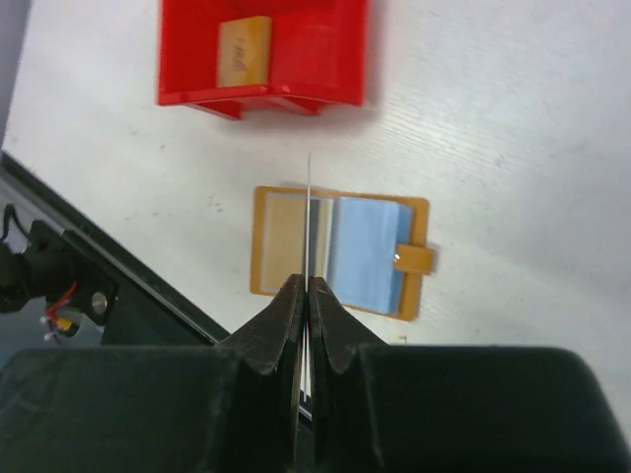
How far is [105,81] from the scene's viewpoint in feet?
1.625

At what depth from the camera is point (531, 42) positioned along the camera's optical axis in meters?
0.279

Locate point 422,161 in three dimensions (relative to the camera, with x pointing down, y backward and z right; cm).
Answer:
(-6.1, -32.0, 9.0)

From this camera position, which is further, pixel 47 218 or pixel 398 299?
pixel 47 218

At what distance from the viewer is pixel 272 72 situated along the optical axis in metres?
0.379

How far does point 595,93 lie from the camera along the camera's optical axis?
26.4cm

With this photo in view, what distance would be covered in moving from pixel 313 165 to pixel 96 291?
354 millimetres

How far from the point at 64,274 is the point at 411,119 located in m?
0.481

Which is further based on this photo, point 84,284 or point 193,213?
point 84,284

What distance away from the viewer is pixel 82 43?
1.682 feet

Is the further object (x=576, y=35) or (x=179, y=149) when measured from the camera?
(x=179, y=149)

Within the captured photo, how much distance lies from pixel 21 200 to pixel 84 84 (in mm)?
225

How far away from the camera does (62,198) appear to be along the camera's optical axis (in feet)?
1.812

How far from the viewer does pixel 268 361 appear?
0.224ft

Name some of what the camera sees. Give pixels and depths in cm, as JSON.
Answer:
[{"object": "credit card", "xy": [309, 212], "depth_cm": 34.8}, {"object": "card holder", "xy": [340, 251], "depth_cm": 34.3}]

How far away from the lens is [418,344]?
0.329 m

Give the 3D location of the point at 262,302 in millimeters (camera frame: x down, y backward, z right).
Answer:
(69, -401, -52)

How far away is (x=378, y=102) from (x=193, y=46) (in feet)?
0.607
